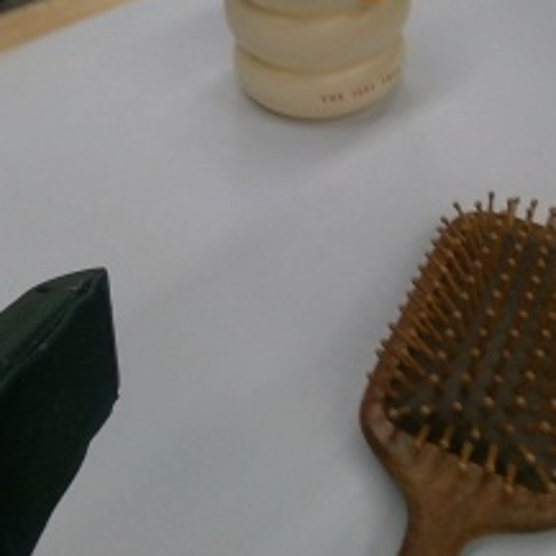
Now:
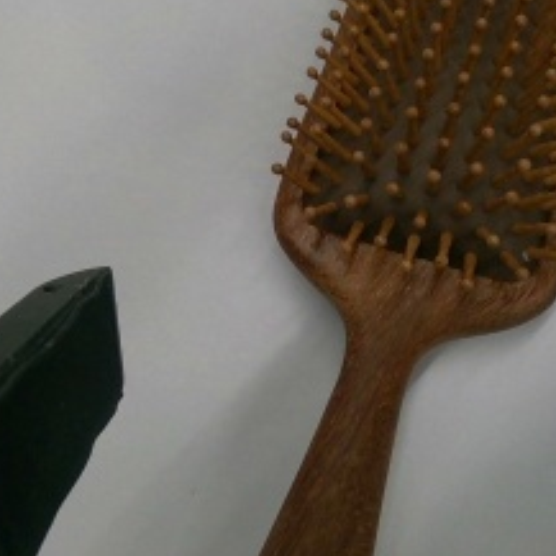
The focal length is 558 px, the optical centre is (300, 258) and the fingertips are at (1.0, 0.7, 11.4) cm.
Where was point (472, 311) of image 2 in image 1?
[511, 512]
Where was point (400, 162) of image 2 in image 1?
[464, 387]
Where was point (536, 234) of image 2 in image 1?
out of view
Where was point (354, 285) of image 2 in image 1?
[418, 475]
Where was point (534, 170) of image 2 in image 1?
out of view
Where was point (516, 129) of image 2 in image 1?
[552, 373]
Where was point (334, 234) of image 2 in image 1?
[406, 432]
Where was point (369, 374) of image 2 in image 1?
[425, 551]
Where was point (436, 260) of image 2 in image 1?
[485, 465]
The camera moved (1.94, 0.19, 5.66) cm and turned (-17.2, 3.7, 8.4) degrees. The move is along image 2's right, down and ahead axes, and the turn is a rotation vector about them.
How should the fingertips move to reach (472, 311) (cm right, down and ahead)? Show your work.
Match in image 1: (511, 512)
Lens distortion: small, but there's too little parallax to triangulate reliably
Depth by eye ≈ 14.2 cm
Right of the camera = (x − centre x) × depth ÷ focal length = (472 − 300) × 14.2 ÷ 558 = 4.4 cm
Down from the camera = (y − centre y) × depth ÷ focal length = (311 − 258) × 14.2 ÷ 558 = 1.3 cm
From the fingertips = (right, down, depth) − fingertips = (4.4, 1.3, 14.2) − (1.0, 0.7, 11.4) = (3.4, 0.6, 2.8) cm
Would closing now pinch that exact spot? no
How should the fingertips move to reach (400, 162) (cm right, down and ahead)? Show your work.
Match in image 1: (464, 387)
Lens distortion: small
Without the rotation = (464, 387) rotated by (17.2, -3.7, -8.4) degrees = (427, 195)
Parallax in y = 195 − 162 = 33 px
Pixels from centre = 195 − 258 = -63 px
Depth = (focal length × move down − pixels from centre × move ahead) ÷ parallax = (558 × 0.19 − (-63) × 5.66) ÷ 33 = (106.02 − (-356.58)) ÷ 33 = 462.6 ÷ 33 = 14.0 cm
Right of the camera = (x − centre x) × depth ÷ focal length = (400 − 300) × 14.0 ÷ 558 = 2.5 cm
Down from the camera = (y − centre y) × depth ÷ focal length = (162 − 258) × 14.0 ÷ 558 = -2.4 cm
From the fingertips = (right, down, depth) − fingertips = (2.5, -2.4, 14.0) − (1.0, 0.7, 11.4) = (1.5, -3.1, 2.6) cm
Would closing now pinch that exact spot? no
